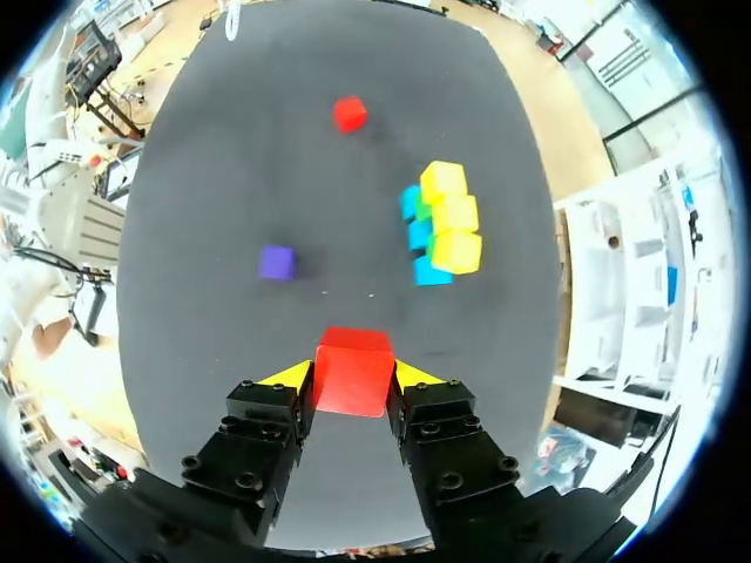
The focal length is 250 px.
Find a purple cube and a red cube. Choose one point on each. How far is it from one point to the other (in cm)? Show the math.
Purple cube: at (277, 258), depth ≈ 22.6 cm
Red cube: at (350, 114), depth ≈ 25.0 cm
Offset in the image plane ≈ 18.6 cm
Depth offset = 25.0 − 22.6 = 2.4 cm
Straight-line distance = √(offset in the image plane² + depth offset²) = √(18.6² + 2.4²) = 18.8 cm
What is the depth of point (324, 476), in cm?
23.8
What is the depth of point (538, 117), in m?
1.213
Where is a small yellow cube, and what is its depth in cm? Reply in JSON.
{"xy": [454, 211], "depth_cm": 19.0}
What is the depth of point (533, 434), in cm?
28.2
